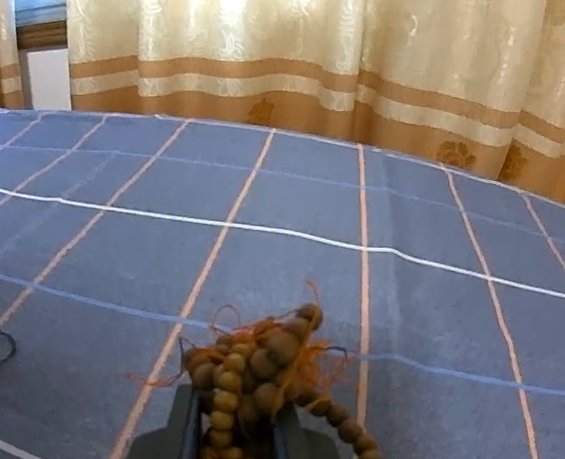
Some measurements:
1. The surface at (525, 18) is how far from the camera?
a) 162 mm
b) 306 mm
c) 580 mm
c)
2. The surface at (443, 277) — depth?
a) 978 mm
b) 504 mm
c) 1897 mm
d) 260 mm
d)
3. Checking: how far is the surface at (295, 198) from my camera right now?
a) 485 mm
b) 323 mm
b)
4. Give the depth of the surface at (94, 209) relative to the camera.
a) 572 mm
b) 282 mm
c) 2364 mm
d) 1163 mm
b)
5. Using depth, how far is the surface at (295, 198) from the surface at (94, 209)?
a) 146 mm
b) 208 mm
a)
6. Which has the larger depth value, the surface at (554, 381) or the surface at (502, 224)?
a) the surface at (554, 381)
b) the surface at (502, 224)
b)
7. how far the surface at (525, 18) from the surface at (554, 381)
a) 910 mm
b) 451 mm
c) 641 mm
c)
